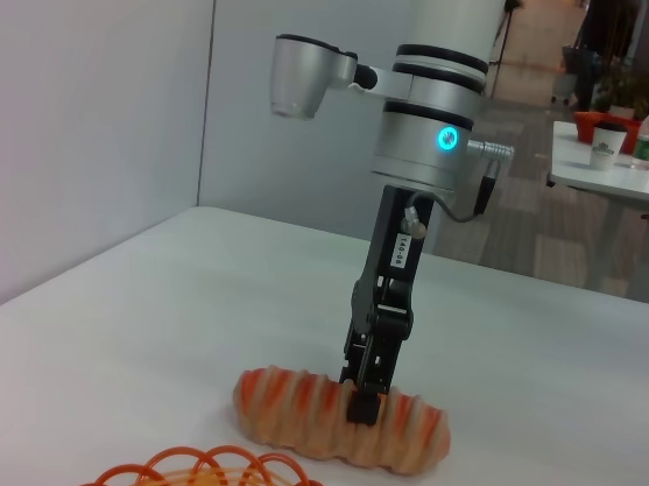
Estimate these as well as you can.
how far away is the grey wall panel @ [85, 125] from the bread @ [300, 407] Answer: 34.7 centimetres
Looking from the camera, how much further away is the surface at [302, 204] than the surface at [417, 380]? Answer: 35.3 centimetres
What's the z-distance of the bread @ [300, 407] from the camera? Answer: 43.5 centimetres
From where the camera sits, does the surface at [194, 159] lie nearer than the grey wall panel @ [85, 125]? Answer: No
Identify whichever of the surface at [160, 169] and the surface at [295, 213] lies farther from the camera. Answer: The surface at [295, 213]
